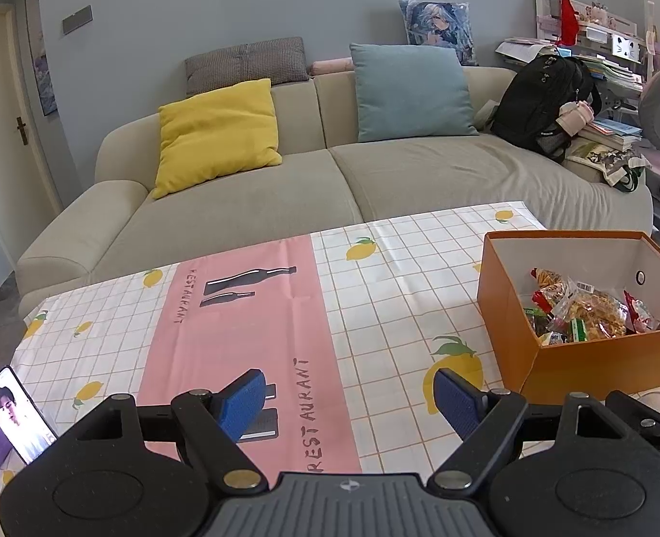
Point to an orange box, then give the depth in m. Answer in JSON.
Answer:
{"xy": [611, 358], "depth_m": 0.283}

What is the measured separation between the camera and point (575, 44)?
119.5cm

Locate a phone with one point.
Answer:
[18,414]

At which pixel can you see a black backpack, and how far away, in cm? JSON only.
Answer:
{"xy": [546, 100], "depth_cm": 96.6}

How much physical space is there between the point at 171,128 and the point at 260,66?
425 mm

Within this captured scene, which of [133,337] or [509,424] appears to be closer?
[509,424]

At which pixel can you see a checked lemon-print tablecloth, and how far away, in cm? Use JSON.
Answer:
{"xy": [376, 281], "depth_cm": 58.7}

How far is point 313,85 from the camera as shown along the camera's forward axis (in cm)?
128.8

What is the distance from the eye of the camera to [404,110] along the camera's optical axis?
119.3 cm

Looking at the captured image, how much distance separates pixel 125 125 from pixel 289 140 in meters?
0.743

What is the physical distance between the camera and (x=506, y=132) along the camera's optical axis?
112.1 cm

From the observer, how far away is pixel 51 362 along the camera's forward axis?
0.519m

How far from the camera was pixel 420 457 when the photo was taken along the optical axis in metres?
0.329

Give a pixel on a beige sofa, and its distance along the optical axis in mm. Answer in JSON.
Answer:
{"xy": [299, 184], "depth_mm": 972}

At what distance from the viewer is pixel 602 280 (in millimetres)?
465

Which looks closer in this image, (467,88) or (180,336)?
(180,336)

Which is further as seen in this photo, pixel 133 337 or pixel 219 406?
pixel 133 337

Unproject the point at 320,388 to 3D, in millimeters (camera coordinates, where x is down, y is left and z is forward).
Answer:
(147, 13, 426)

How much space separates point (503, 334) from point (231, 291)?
0.446 metres

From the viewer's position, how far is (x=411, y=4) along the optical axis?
1.197 metres

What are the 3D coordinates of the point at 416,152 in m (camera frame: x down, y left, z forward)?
(-0.365, -0.265, 1.058)

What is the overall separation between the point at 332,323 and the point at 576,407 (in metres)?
0.454
